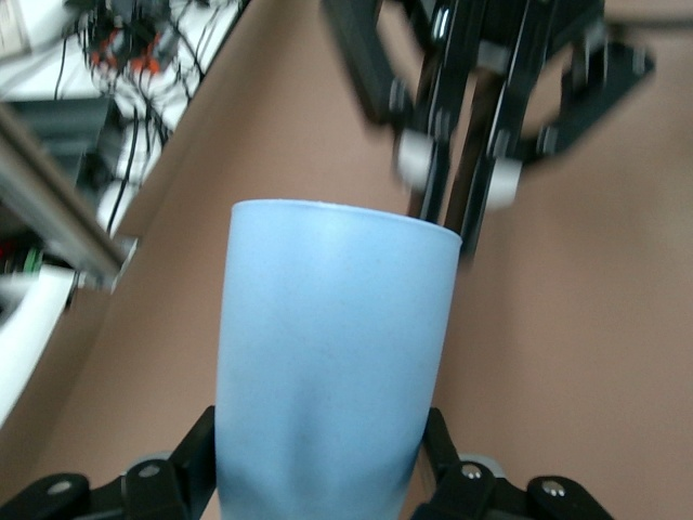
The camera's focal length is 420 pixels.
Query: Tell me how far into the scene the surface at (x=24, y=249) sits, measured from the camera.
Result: 53.1 cm.
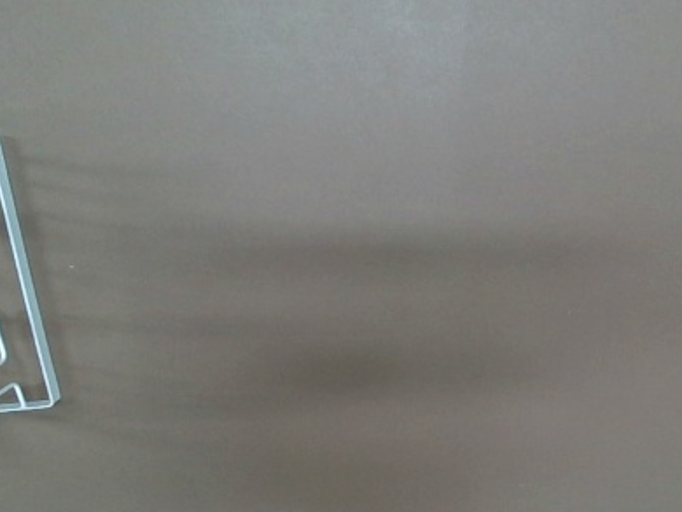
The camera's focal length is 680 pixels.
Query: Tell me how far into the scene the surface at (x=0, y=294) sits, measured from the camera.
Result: 60.2 cm.
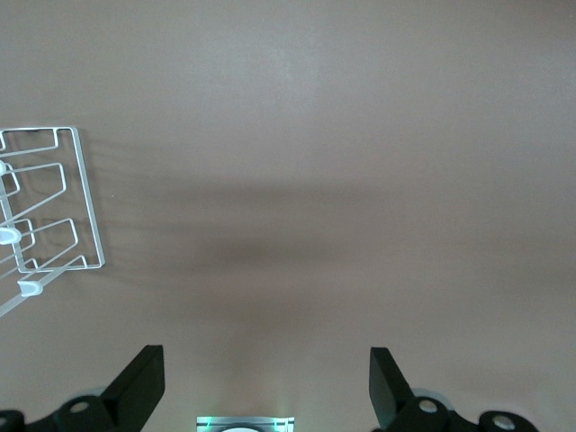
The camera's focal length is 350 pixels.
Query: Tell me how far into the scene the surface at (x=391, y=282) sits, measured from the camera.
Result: 62.6 cm.
